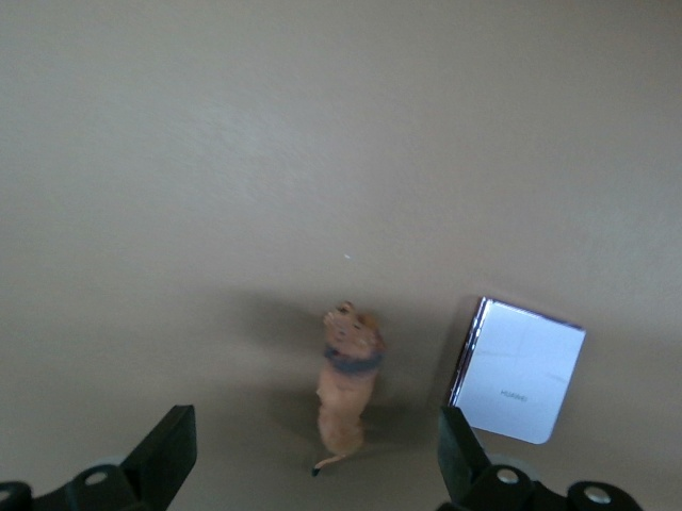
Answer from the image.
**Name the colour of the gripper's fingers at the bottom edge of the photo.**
The gripper's fingers are black.

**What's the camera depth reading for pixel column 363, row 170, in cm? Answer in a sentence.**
The range from the camera to pixel column 363, row 170 is 26.3 cm.

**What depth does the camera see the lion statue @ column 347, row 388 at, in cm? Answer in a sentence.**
Judging by eye, the lion statue @ column 347, row 388 is 24.9 cm from the camera.

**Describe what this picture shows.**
Seen from above between two dark gripper fingers, a small orange-brown animal figurine with a dark band around its neck lies on a plain greyish-beige surface beside a shiny silver rectangular device marked HUAWEI.

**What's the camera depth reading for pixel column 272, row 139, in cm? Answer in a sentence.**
The camera is separated from pixel column 272, row 139 by 25.8 cm.

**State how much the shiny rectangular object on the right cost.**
Can't tell from the photo.

